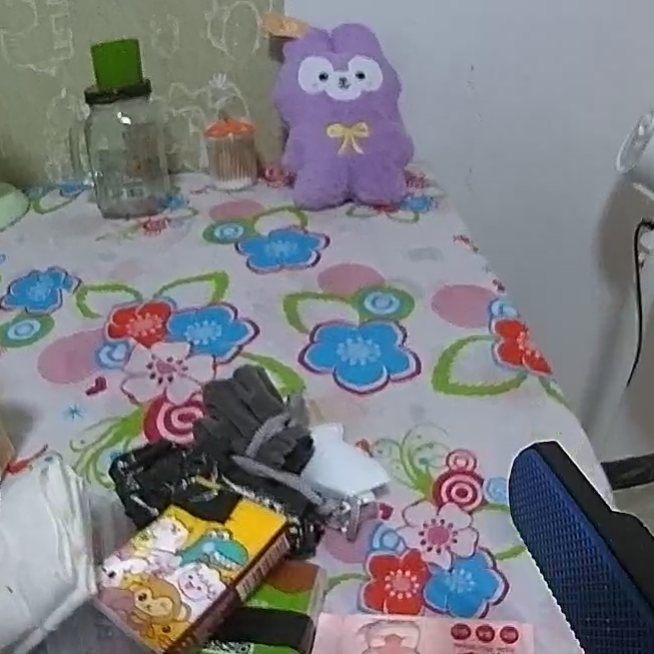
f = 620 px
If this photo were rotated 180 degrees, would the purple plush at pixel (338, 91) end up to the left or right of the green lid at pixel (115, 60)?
left
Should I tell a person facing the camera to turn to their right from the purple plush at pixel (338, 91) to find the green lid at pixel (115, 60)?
yes
